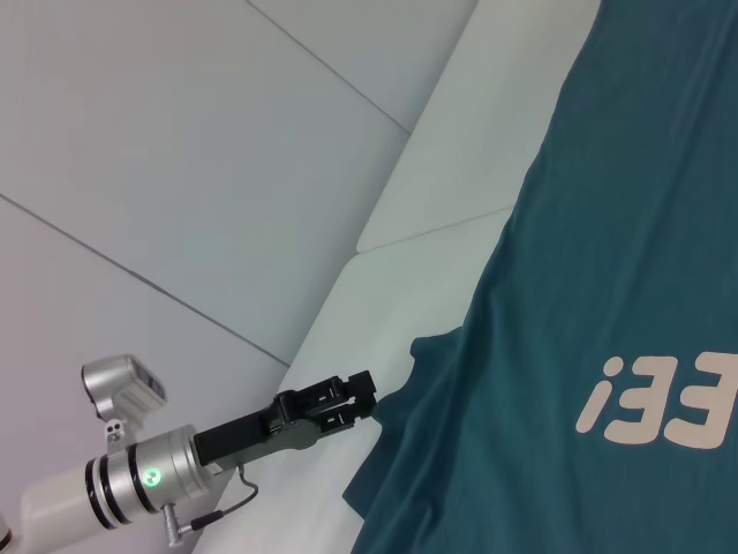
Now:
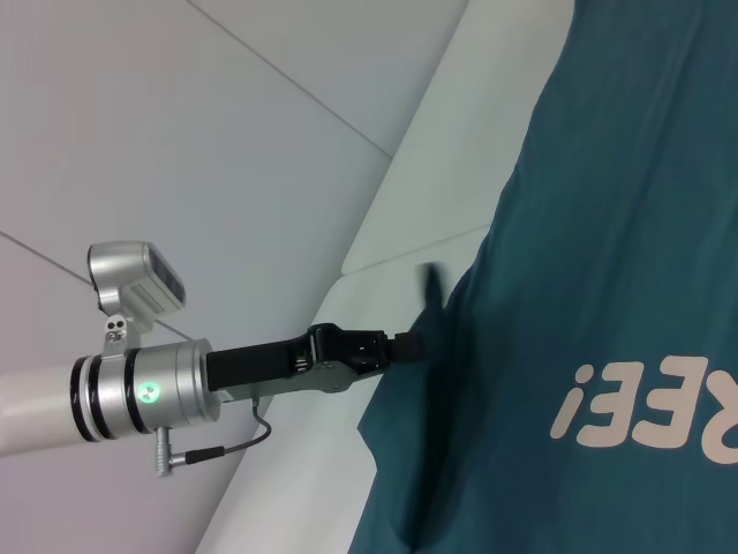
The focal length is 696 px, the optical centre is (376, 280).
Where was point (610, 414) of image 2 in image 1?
[641, 410]
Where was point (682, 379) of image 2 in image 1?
[718, 376]
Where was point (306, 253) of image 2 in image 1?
[320, 230]
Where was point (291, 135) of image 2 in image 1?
[307, 109]
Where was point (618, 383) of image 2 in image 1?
[650, 378]
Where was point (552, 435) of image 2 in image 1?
[578, 429]
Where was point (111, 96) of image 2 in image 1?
[125, 65]
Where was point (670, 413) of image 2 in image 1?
[705, 412]
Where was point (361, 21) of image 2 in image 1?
out of view
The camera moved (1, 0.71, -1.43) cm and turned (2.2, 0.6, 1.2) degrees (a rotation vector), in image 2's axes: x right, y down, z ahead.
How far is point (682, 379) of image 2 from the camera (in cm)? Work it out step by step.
Same point in image 1: (718, 376)
Lens distortion: small
With the camera's turn undone = (718, 376) rotated by (-2.2, -0.6, -1.2) degrees = (713, 396)
Parallax in x = 713 − 682 = 31 px
Pixels from centre = 713 − 376 = 337 px
Depth = (focal length × move right − pixels from centre × move ahead) ÷ parallax = (696 × 1 − 337 × (-1.43)) ÷ 31 = (696 − (-481.91)) ÷ 31 = 1177.91 ÷ 31 = 38.0 cm
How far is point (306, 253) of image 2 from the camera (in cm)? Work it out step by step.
Same point in image 1: (320, 230)
Lens distortion: small
With the camera's turn undone = (320, 230) rotated by (-2.2, -0.6, -1.2) degrees = (312, 258)
Parallax in x = 312 − 306 = 6 px, too small to triangulate
Depth by eye ≈ 98.4 cm
